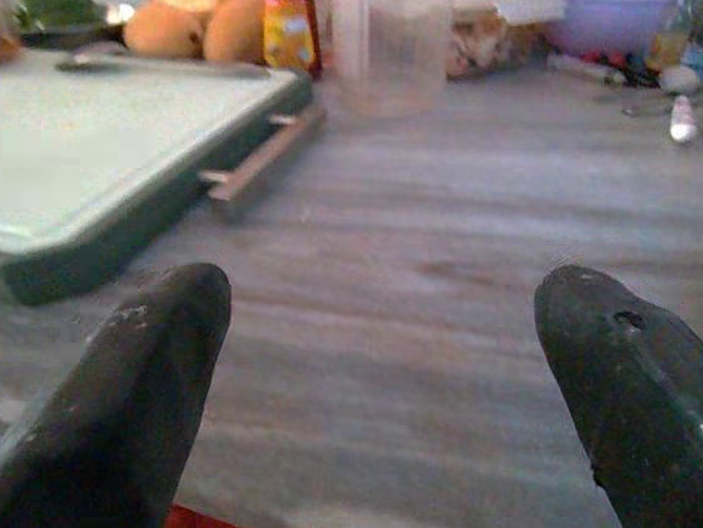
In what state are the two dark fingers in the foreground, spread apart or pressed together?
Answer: Spread apart
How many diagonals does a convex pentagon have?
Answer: A convex pentagon has five diagonals.
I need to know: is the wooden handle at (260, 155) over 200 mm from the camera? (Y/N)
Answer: Y
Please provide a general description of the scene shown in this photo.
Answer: The photo shows a greyish, wood-patterned surface viewed between two dark gripper fingers. A pale board-like object with a dark edge and a bar handle lies on the left. Various items, including rounded orange-brown objects, a see-through container and a purple bowl-like object, are gathered along the back.
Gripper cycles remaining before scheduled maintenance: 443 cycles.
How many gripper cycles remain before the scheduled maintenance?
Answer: There are 443 cycles remaining before the scheduled maintenance.
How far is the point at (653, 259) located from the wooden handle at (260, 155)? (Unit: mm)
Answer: 202 mm
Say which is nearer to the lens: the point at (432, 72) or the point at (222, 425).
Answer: the point at (222, 425)
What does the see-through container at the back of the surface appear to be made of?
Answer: Clear plastic
